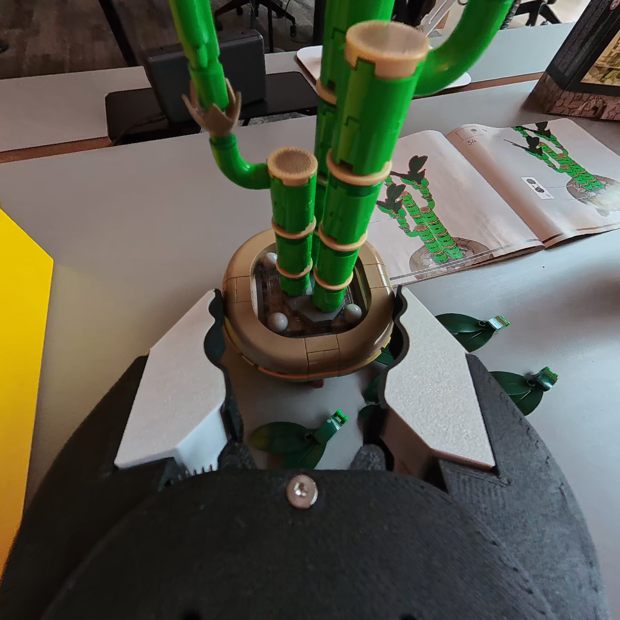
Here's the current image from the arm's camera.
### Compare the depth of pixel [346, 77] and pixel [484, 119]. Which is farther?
Pixel [484, 119].

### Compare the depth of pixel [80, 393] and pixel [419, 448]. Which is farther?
Pixel [80, 393].

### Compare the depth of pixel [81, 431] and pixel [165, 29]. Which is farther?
Pixel [165, 29].

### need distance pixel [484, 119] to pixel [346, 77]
41cm.

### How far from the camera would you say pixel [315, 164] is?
8cm.

